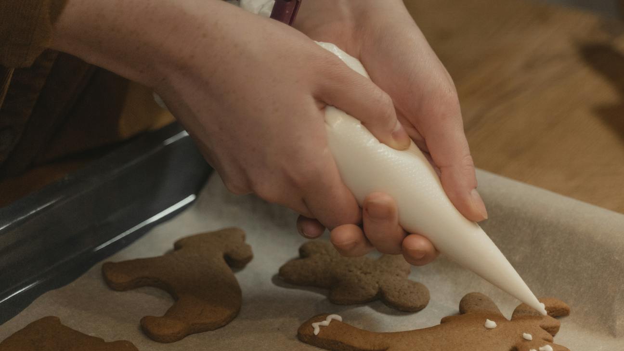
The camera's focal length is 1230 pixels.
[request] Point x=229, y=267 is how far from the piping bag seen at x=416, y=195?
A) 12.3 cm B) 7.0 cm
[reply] A
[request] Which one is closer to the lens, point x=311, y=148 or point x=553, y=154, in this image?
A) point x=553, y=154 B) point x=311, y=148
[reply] B
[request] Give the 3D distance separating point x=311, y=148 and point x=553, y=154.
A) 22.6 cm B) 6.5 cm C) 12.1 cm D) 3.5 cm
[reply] A
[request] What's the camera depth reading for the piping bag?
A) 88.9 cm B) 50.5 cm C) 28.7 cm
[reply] B
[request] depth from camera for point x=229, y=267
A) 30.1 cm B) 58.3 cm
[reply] B
